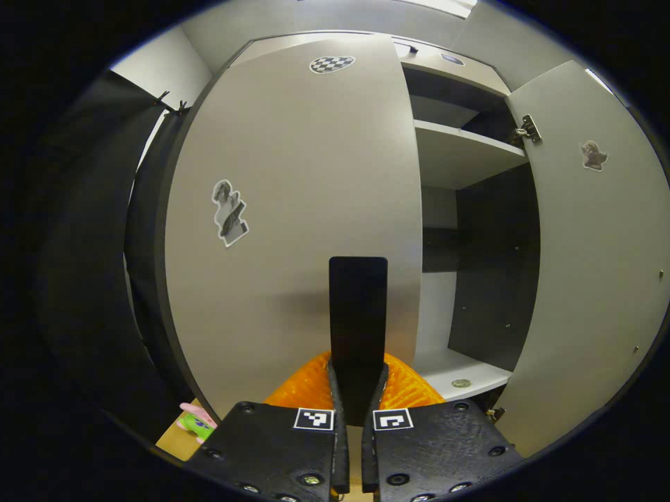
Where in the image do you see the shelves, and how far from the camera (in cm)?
(465,150), 25.9 cm

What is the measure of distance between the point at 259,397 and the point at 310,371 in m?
0.169

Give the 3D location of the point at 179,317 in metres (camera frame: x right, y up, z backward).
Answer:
(-0.174, -0.081, -0.193)

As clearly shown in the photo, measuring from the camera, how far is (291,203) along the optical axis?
0.653 feet

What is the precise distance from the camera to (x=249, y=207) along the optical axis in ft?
0.645

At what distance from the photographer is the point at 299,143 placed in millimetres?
199

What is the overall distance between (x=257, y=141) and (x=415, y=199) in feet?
0.577

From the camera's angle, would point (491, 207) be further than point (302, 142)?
Yes

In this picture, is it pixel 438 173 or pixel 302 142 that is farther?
pixel 438 173

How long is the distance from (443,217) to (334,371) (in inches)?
19.20

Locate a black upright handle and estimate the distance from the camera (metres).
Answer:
[357,307], 0.115 metres

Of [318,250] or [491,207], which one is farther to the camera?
[491,207]

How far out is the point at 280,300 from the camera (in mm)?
200

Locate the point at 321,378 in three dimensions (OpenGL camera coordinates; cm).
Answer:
(-0.9, -7.6, -10.0)

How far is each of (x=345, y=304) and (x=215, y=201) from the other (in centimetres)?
17.0

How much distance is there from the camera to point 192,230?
19.3 centimetres

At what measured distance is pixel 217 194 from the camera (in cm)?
19.3

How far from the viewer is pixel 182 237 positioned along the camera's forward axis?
0.193 meters

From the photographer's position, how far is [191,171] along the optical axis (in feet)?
0.631
